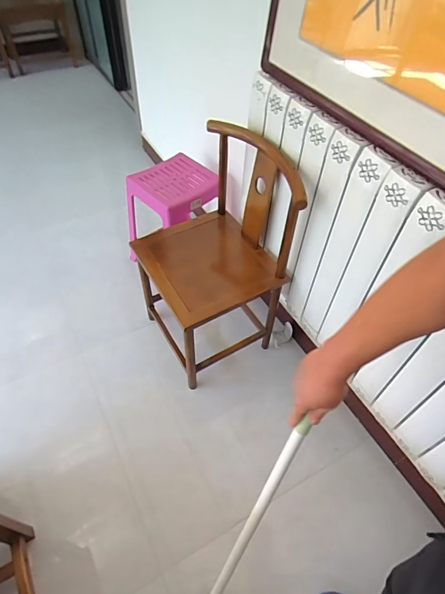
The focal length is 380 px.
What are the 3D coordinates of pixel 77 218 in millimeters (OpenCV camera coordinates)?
(-815, -444, 2135)

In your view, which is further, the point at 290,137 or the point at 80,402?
the point at 80,402

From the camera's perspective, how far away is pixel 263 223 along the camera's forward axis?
121.4 centimetres

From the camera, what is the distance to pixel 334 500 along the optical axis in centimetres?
117.1

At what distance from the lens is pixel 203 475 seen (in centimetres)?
123.4

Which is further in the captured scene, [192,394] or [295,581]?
[192,394]

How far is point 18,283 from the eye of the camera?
188.6 cm

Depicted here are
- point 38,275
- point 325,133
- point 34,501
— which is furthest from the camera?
point 38,275

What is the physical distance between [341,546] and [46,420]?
1.044 meters

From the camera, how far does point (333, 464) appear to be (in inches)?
52.03

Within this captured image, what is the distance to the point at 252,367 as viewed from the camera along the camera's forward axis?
4.961 feet

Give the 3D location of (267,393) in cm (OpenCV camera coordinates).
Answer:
(17.6, 37.6, 147.1)

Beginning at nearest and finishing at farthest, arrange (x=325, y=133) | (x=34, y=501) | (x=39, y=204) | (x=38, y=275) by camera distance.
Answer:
(x=325, y=133) < (x=34, y=501) < (x=38, y=275) < (x=39, y=204)

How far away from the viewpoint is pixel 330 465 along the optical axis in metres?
1.322

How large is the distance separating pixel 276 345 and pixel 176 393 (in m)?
0.453

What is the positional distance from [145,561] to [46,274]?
1.393 m

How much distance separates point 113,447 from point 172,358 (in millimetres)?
383

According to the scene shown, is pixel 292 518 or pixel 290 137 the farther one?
pixel 292 518

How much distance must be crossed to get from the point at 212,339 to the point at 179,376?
0.386 metres

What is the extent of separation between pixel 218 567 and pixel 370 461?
1.976 ft

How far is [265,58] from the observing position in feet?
3.132

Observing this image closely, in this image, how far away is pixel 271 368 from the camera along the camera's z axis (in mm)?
1515

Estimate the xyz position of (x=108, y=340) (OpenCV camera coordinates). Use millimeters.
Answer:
(-461, 174, 1535)
